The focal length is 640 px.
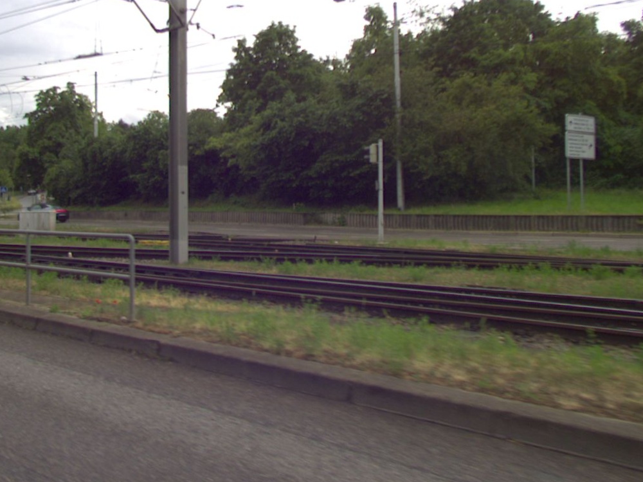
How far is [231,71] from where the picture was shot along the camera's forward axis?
4713cm

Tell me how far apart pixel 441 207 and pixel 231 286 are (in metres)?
24.2

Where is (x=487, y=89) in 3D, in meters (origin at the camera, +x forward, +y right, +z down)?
(33.63, 8.25, -7.51)

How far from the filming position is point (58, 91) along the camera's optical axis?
58518 millimetres

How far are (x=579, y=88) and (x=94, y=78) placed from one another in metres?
34.1

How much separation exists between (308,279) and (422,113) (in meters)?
22.1

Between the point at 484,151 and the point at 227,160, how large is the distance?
15273mm

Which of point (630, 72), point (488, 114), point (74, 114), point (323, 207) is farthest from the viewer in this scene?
point (74, 114)

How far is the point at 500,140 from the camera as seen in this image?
32.9m

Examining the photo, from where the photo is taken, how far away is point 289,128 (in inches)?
1320

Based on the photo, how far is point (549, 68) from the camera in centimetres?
4515

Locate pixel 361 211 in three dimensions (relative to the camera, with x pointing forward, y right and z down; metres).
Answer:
(33.61, 1.94, -1.53)

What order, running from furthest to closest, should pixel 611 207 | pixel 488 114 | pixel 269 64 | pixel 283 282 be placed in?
1. pixel 269 64
2. pixel 488 114
3. pixel 611 207
4. pixel 283 282

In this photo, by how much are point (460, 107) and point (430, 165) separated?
499 centimetres

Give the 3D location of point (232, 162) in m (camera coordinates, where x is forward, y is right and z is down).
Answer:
(39.42, -5.56, -4.72)

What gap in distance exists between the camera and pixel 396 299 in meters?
10.0

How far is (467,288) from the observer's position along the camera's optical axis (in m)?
11.3

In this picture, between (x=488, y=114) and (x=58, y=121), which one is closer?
(x=488, y=114)

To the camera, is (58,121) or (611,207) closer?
(611,207)

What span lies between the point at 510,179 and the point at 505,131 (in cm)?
262

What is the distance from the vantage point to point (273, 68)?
45.6 meters

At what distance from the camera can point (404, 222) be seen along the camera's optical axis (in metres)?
30.5
